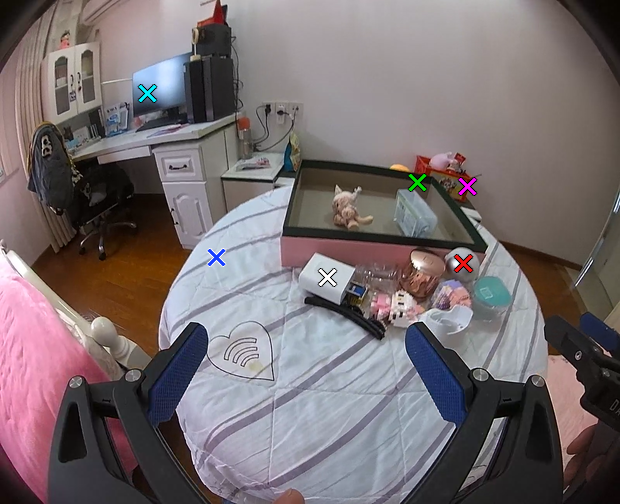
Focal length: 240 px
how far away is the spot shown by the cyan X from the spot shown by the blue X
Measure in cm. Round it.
160

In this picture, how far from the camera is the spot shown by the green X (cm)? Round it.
43

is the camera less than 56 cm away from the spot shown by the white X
Yep.

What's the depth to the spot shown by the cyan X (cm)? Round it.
104

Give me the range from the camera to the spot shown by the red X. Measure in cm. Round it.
23

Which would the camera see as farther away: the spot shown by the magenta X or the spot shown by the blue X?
spot shown by the magenta X

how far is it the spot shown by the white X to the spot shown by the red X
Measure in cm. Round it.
16

